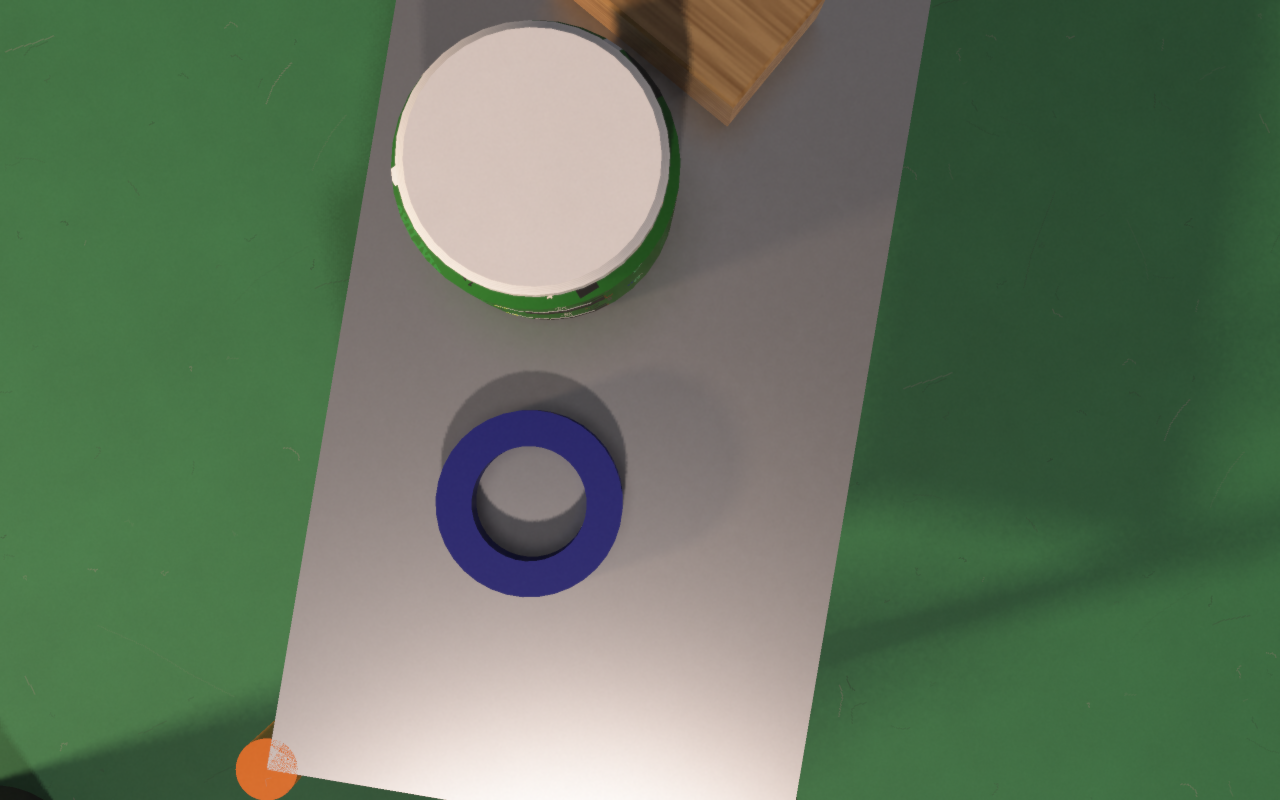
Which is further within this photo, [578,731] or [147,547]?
[147,547]

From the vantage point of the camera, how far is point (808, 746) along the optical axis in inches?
43.47

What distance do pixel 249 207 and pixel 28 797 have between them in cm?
29.1

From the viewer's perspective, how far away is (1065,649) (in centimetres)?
110.4

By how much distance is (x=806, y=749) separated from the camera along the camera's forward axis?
1.104 metres

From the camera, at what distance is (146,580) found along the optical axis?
1104 mm

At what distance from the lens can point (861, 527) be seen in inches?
43.45

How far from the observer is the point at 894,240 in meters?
1.103

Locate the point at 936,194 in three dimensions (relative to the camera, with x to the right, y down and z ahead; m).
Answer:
(0.138, -0.095, 1.103)

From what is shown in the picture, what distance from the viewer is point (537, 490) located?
2.225 feet

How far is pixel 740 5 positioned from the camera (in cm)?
63.1

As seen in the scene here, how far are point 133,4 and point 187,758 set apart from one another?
1.152 ft

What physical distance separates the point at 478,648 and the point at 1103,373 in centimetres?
50.6

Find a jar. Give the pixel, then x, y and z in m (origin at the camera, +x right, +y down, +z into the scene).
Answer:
(537, 168), at (-0.024, -0.055, 0.565)

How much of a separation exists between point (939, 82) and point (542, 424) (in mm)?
498

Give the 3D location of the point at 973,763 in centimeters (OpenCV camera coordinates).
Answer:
(15.5, 16.9, 110.4)

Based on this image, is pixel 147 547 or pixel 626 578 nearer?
pixel 626 578

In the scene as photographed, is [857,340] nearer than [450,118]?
No
